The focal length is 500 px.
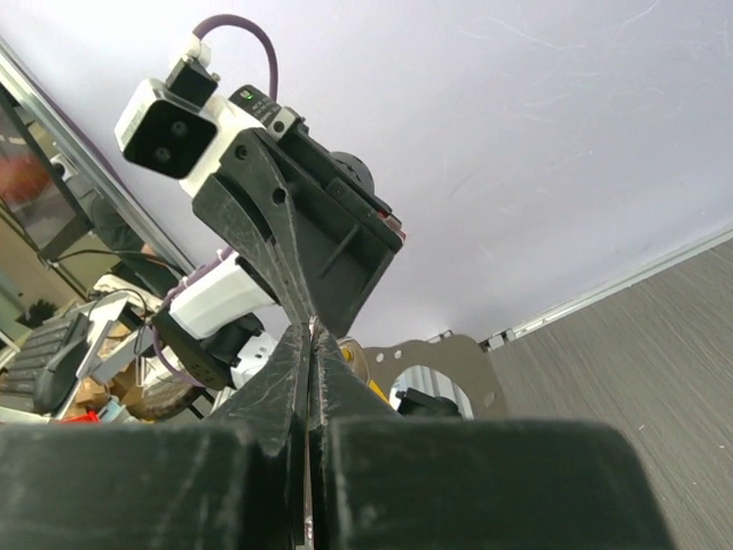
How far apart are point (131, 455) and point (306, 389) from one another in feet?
0.217

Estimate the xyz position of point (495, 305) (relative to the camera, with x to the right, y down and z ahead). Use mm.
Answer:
(209, 50, 838)

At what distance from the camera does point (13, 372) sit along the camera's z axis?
703mm

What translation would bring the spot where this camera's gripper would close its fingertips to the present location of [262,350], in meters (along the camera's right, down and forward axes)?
(-0.105, 0.068, 0.424)

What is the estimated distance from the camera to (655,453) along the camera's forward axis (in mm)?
513

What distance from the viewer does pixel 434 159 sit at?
723 mm

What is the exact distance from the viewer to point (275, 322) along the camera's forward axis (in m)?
0.812

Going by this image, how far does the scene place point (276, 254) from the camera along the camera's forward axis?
22.4 cm

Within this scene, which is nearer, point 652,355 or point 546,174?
point 652,355

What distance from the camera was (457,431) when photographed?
3.5 cm

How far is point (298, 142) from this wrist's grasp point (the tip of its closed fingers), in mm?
143

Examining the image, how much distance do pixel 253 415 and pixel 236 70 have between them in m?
0.666

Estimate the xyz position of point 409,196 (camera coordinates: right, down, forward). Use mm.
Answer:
(62, -116, 748)

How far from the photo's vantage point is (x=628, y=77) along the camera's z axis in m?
0.675

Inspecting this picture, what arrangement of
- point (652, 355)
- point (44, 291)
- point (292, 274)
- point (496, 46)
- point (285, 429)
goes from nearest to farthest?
point (285, 429) → point (292, 274) → point (652, 355) → point (496, 46) → point (44, 291)

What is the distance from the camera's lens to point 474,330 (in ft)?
2.824

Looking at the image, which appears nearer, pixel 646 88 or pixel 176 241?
pixel 646 88

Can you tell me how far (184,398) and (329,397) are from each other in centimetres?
164.9

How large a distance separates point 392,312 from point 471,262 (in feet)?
0.501

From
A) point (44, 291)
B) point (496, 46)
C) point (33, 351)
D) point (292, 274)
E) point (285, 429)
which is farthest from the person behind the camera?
point (44, 291)

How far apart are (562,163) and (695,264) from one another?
0.213 m

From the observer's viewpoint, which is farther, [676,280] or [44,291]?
[44,291]

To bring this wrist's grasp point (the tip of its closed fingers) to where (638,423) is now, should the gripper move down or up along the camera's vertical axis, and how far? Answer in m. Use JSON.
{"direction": "down", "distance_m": 0.137}

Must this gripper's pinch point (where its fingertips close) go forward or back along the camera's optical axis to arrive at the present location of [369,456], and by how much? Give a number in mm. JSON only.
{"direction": "back", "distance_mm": 114}

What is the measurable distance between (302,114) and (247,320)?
303mm

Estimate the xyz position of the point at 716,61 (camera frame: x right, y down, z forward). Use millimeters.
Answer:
(440, -270, 669)

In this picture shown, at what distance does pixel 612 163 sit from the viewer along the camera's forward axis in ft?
2.387
